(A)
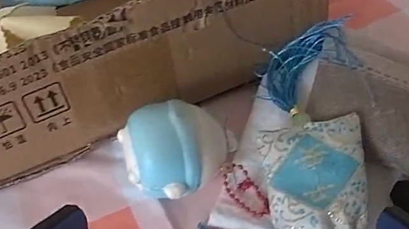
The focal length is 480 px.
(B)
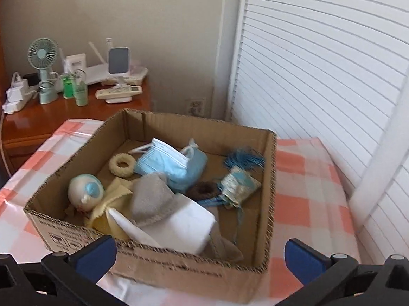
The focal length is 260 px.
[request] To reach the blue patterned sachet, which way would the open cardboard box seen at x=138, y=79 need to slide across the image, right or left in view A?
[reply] Right.
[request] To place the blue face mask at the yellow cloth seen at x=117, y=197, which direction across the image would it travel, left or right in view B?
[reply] Left.
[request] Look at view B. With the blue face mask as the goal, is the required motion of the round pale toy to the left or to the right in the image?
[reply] Right.
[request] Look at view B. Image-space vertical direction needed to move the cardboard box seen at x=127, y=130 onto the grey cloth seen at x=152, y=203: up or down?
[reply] Down.
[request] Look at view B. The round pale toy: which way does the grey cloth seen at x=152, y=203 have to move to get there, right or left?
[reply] Left.
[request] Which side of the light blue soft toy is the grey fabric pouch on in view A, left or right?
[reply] Right.
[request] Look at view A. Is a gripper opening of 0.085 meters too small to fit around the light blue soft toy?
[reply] No.
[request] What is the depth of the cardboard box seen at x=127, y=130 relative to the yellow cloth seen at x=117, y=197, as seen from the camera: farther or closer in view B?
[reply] Farther.
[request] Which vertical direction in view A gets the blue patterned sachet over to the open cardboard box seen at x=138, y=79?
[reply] Up.
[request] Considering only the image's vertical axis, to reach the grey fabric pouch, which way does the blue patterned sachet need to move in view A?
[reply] Up.
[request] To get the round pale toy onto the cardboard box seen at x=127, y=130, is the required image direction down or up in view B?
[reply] Up.
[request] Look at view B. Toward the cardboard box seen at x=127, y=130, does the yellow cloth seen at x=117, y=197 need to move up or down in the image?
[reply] Up.
